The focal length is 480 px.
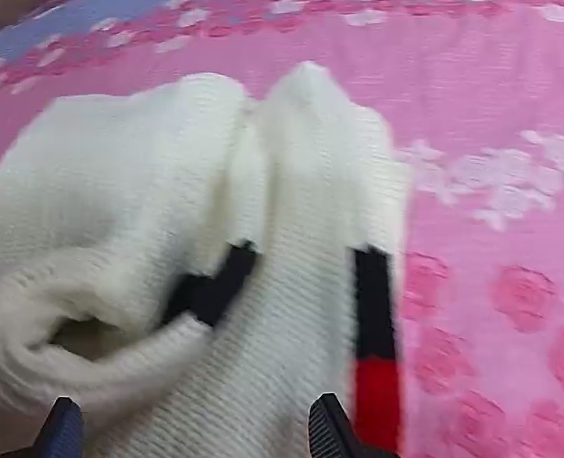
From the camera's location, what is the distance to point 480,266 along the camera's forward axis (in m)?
0.239

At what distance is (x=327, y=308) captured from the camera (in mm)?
185

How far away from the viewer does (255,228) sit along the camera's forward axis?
20.6 cm

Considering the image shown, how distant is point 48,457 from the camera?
0.261ft

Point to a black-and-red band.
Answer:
(373, 334)

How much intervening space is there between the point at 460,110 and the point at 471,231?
0.105m

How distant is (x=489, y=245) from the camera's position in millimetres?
246

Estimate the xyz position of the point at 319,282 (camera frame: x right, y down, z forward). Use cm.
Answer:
(1.5, 2.1, 19.2)

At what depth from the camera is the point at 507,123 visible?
0.298 metres

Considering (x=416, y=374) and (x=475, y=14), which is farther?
(x=475, y=14)

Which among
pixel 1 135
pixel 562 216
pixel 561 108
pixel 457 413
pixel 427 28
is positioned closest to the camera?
pixel 457 413

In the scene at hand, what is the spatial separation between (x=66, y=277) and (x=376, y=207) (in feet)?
0.436

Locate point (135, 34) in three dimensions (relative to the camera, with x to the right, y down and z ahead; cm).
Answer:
(-15.9, -22.8, 51.0)

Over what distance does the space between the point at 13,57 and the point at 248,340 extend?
620mm

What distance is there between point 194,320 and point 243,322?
22 mm

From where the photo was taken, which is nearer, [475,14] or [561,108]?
[561,108]

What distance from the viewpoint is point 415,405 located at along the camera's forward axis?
0.200 metres

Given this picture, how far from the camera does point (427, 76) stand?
0.346 metres
